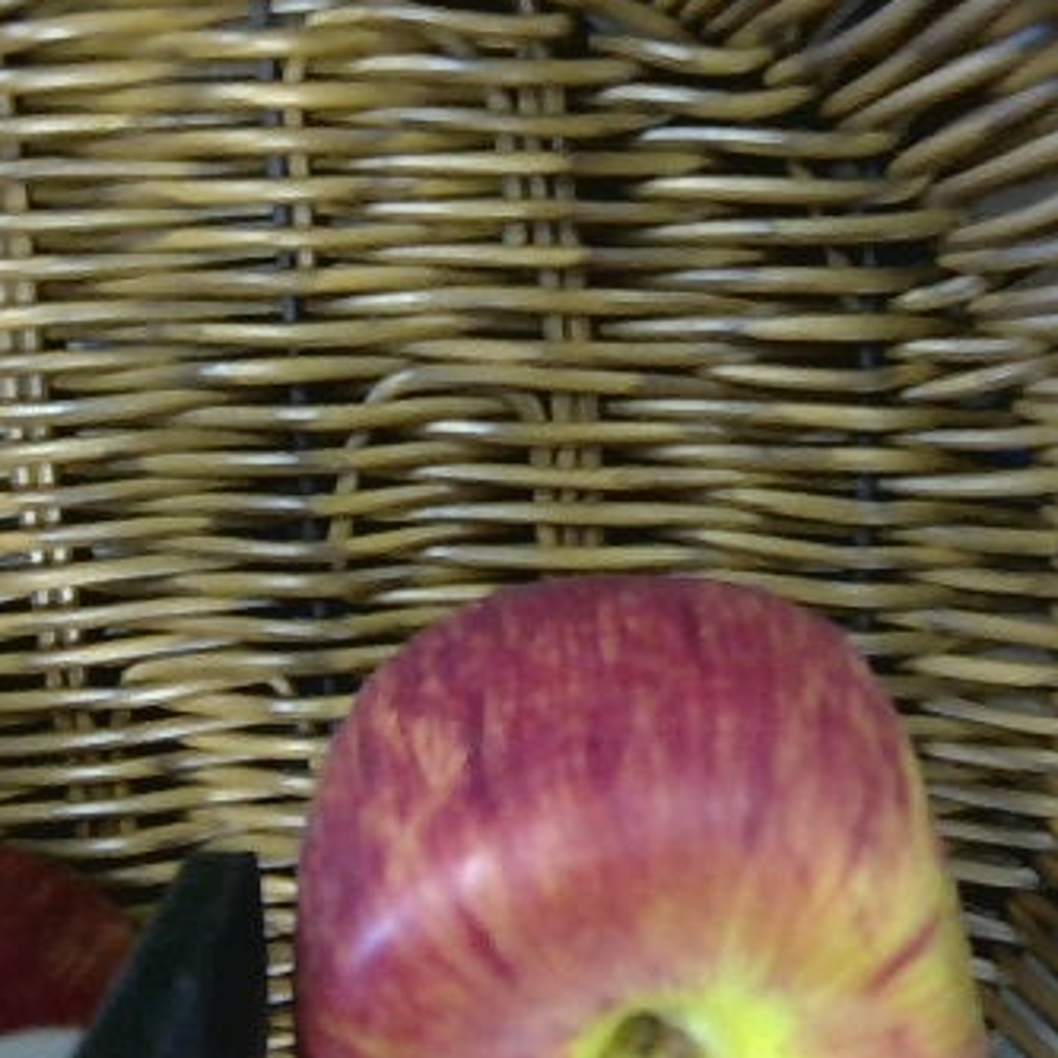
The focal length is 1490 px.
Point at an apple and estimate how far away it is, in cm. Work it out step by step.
Location: (633, 919)
Edge pixels: (300, 876), (948, 876)
Size in pixels = 948 − 300 = 648 px
True size ≈ 6.1 cm
Depth = focal length × true size ÷ size in pixels = 1490 × 6.1 ÷ 648 = 14.0 cm
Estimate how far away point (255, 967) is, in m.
0.14
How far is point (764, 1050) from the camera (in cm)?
13.4
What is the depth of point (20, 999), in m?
0.17
